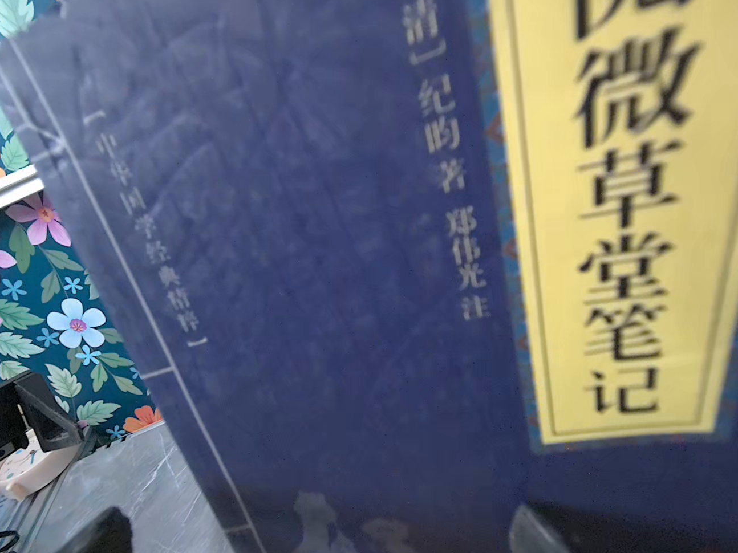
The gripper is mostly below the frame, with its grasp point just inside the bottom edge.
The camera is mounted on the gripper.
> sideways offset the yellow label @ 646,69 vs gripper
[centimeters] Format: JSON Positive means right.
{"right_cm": 4.5}
